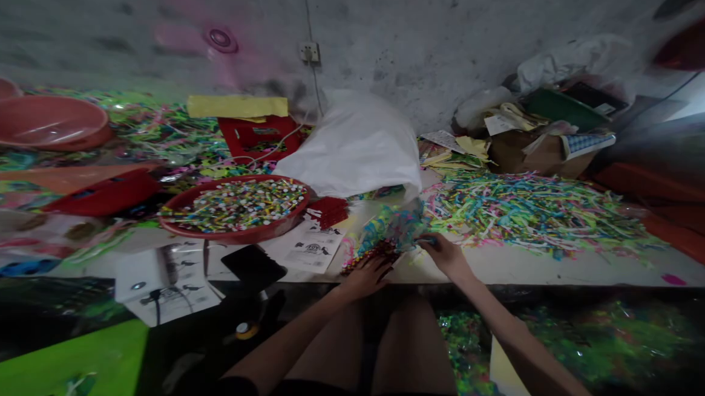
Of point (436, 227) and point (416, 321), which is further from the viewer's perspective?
point (436, 227)

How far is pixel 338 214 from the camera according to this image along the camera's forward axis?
2.030 feet

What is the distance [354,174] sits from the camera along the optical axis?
0.679m

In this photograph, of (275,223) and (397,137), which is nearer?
(275,223)

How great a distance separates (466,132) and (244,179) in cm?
125.7

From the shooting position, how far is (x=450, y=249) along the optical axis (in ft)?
1.058

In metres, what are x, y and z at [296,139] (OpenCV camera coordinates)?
(-0.245, -0.347, 0.927)

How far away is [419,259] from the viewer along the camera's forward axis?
1.736 feet

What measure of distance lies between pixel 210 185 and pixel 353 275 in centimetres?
58.1

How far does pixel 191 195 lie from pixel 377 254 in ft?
1.915

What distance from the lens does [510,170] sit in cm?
91.4

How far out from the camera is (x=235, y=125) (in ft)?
2.746

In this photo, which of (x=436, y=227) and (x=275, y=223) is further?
(x=436, y=227)

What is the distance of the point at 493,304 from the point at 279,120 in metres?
0.992

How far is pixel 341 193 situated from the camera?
65.8cm

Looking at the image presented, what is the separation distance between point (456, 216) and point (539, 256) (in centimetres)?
31.5

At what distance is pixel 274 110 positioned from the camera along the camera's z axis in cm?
77.4

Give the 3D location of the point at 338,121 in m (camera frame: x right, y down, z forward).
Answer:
(-0.050, -0.389, 0.765)

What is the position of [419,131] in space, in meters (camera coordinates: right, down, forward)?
(0.458, -0.613, 1.282)

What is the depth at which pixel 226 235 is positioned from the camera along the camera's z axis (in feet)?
1.627

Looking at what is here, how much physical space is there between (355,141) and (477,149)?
776 millimetres

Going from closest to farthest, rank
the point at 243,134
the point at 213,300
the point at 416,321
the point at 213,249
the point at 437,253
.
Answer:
the point at 437,253 → the point at 416,321 → the point at 213,300 → the point at 213,249 → the point at 243,134

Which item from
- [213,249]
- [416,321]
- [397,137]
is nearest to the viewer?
[416,321]
